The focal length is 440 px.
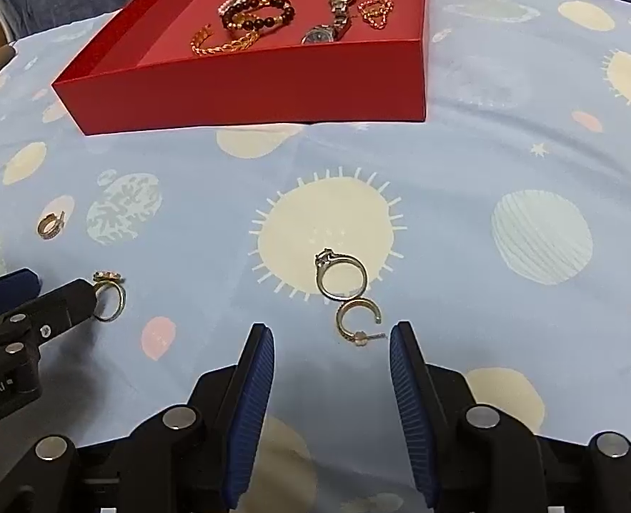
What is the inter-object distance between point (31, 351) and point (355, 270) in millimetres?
132

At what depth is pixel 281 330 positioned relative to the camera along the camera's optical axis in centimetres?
17.4

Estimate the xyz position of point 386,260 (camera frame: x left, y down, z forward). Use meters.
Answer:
(-0.029, 0.002, 0.181)

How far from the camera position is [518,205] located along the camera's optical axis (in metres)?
0.181

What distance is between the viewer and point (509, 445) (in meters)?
0.070

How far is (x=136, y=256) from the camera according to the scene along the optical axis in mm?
209

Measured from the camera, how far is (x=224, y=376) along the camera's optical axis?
10.0cm

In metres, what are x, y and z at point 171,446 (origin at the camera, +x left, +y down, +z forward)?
(0.026, 0.035, 0.072)

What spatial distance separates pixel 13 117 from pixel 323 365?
0.384m

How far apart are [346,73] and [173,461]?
18.6 centimetres

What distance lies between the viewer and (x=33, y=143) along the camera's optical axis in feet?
0.974

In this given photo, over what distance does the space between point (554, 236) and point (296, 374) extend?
0.121 meters

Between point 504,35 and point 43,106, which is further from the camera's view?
point 43,106

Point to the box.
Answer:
(259, 98)

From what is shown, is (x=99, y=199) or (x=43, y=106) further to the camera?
(x=43, y=106)

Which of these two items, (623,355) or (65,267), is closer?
(623,355)

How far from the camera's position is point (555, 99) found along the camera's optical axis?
21.1 centimetres

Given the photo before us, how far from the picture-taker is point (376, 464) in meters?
0.137

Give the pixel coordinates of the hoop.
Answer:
[355, 319]
